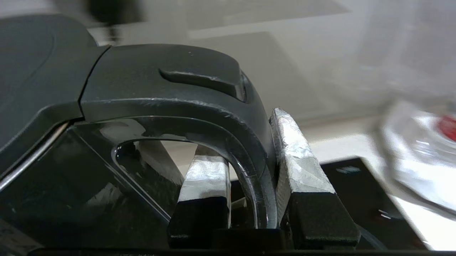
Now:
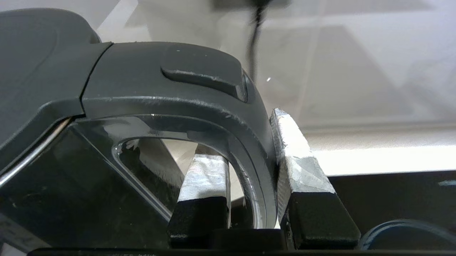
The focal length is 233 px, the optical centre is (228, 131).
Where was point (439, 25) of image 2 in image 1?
[293, 32]
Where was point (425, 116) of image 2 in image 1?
[317, 112]
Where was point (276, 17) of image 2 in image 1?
[134, 34]
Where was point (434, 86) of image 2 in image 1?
[313, 85]
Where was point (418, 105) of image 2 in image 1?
[306, 103]
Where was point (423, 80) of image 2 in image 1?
[301, 80]
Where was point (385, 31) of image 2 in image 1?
[247, 40]
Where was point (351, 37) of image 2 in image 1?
[216, 48]
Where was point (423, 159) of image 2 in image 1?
[325, 151]
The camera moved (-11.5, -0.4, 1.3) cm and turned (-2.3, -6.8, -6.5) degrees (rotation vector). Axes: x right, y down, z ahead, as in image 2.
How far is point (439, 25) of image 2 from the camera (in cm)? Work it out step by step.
Same point in image 1: (293, 32)
Lens distortion: small
Corrected for the turn = (293, 32) rotated by (2.3, 6.8, 6.5) degrees = (338, 26)
Parallax in x = 338 - 439 = -101 px
Pixels from centre = 338 - 228 = 110 px
Depth = (focal length * move right - pixels from centre * move ahead) / parallax = (233 * (-11.5) - 110 * 1.3) / (-101) = (-2679.5 - 143) / (-101) = -2822.5 / (-101) = 27.9 cm
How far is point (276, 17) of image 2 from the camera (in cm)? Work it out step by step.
Same point in image 1: (134, 34)
Lens distortion: small
Corrected for the turn = (134, 34) rotated by (2.3, 6.8, 6.5) degrees = (175, 18)
Parallax in x = 175 - 276 = -101 px
Pixels from centre = 175 - 228 = -53 px
Depth = (focal length * move right - pixels from centre * move ahead) / parallax = (233 * (-11.5) - (-53) * 1.3) / (-101) = (-2679.5 - (-68.9)) / (-101) = -2610.6 / (-101) = 25.8 cm
